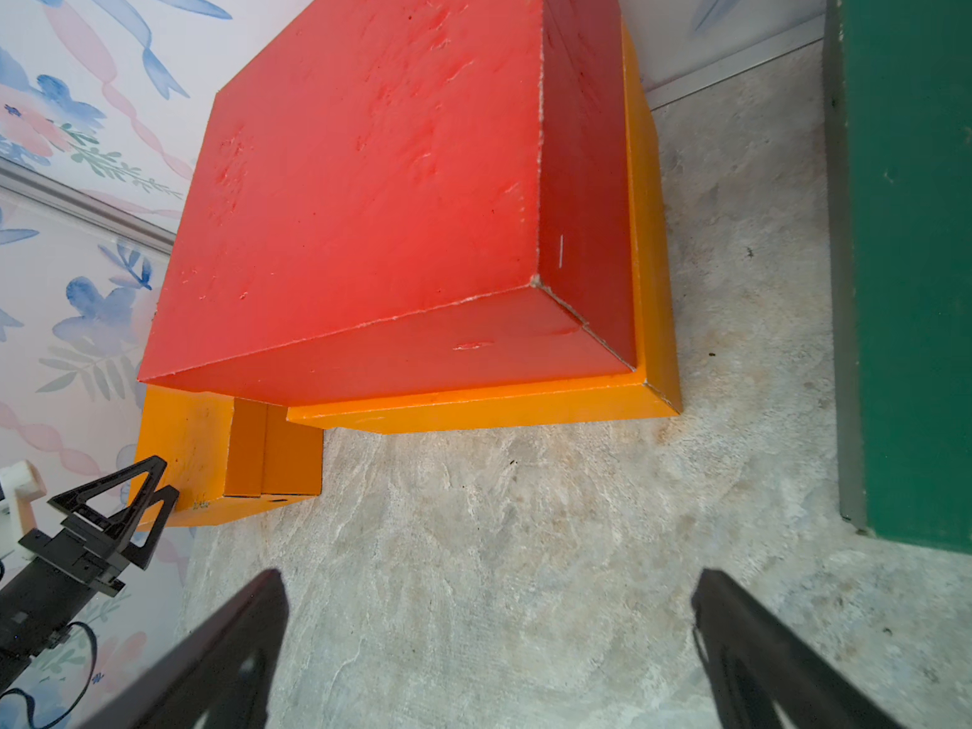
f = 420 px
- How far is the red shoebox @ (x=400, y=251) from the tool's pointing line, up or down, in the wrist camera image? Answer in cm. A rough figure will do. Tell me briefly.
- Roughly 4 centimetres up.
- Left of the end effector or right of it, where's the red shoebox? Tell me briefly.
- Hmm, left.
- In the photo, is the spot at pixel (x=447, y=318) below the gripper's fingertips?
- No.
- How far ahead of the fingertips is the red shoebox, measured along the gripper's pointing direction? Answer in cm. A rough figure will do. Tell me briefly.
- Around 11 centimetres forward.
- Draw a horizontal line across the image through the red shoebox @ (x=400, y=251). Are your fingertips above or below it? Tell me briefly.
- The fingertips appear below the red shoebox @ (x=400, y=251) in the image.
